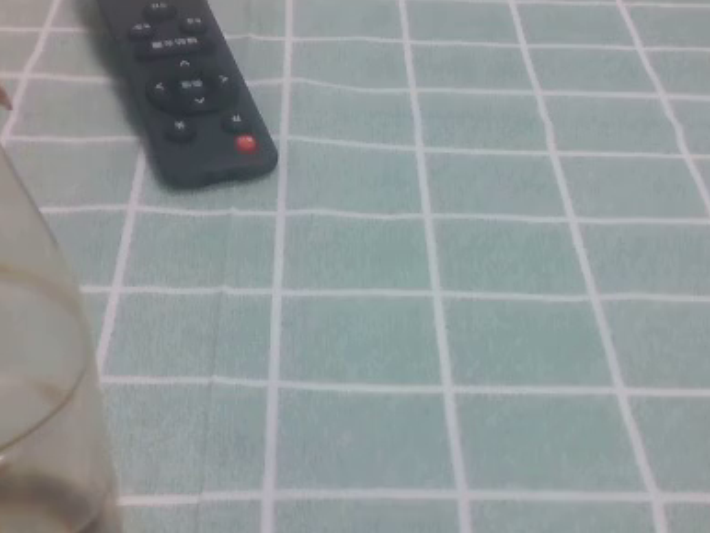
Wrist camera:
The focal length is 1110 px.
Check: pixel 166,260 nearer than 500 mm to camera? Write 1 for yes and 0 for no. 1
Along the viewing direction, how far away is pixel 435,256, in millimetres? Somewhere near 369 mm.
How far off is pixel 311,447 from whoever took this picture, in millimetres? Maybe 301 mm.
